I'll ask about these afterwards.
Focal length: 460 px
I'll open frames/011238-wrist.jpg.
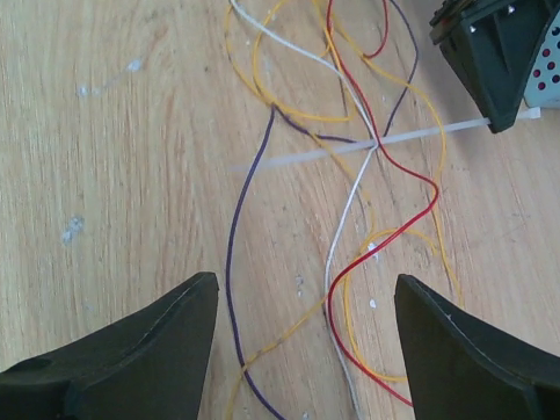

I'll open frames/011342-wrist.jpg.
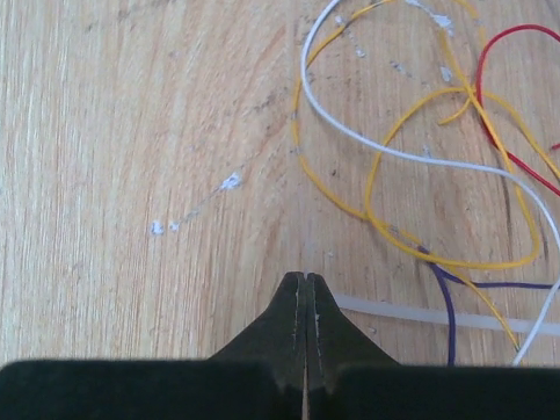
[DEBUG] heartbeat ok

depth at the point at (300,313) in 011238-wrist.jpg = 23.8 centimetres.
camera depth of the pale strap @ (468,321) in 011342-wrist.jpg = 18.1 centimetres.
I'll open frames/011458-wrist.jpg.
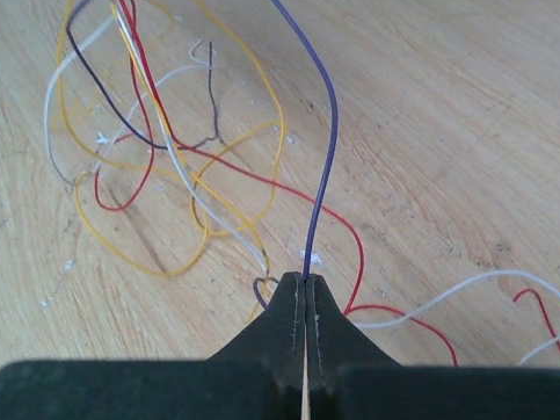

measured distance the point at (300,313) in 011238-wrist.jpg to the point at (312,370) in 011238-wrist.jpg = 3.0 centimetres.
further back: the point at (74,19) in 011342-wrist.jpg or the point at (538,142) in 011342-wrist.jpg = The point at (538,142) in 011342-wrist.jpg.
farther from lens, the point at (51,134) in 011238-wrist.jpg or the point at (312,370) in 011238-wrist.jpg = The point at (312,370) in 011238-wrist.jpg.
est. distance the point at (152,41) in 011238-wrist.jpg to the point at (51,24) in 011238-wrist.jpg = 4.5 centimetres.
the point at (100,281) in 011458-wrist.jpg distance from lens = 31.4 centimetres.
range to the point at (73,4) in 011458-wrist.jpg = 49.8 centimetres.
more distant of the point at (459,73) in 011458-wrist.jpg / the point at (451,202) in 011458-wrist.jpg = The point at (459,73) in 011458-wrist.jpg.
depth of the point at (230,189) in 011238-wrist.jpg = 23.8 centimetres.
